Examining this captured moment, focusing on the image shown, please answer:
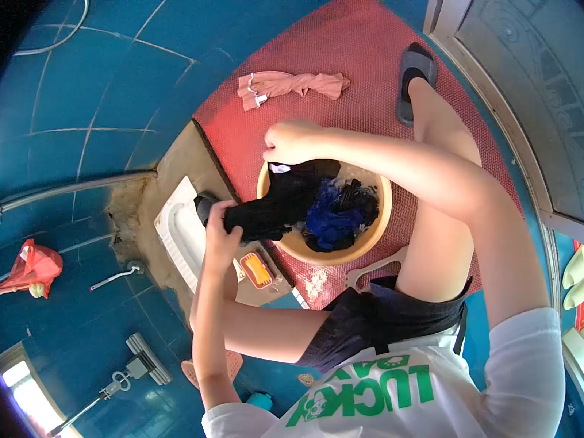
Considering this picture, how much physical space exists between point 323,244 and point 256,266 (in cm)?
28.6

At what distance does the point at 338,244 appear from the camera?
2.073ft

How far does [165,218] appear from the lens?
0.97 metres

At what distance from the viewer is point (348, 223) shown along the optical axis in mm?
615

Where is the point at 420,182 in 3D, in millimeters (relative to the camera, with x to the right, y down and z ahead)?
(135, -40, 207)

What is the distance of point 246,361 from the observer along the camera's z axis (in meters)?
1.01

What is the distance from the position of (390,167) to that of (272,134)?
16.5 cm

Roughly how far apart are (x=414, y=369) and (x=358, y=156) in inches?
9.74

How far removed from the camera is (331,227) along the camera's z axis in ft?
2.06

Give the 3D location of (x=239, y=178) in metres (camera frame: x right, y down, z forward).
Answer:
(-0.197, -0.149, 0.815)

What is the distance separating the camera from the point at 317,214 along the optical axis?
0.64m

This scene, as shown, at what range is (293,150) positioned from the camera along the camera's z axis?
0.933ft

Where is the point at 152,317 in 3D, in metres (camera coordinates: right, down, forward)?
(-0.783, 0.530, 0.970)

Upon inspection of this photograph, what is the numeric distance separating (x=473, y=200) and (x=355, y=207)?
44.1 cm

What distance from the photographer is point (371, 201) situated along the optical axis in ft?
1.94

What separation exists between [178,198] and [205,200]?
25.8 cm

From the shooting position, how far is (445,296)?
0.976ft

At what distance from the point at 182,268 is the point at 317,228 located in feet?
2.35
